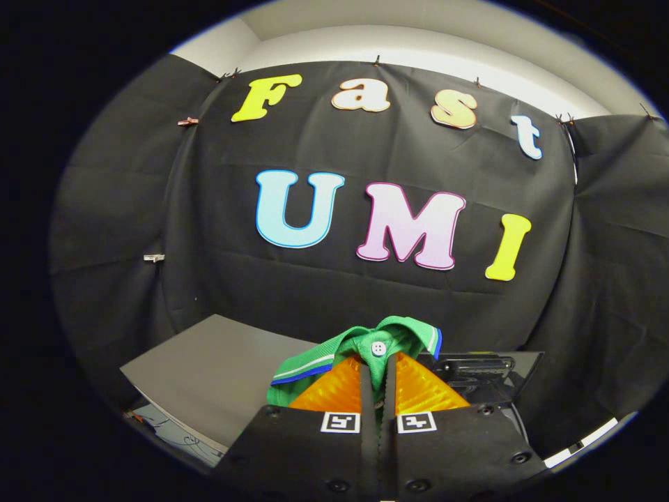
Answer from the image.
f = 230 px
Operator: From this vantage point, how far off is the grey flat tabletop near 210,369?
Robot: Depth: 28.6 centimeters.
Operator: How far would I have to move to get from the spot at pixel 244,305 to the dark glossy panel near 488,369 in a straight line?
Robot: 91.5 centimeters or so.
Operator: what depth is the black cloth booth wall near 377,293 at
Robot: Close to 81.0 centimeters.
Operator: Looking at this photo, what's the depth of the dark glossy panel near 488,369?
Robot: It's 34.0 centimeters away.
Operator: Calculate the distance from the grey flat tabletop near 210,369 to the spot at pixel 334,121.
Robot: About 92.7 centimeters apart.
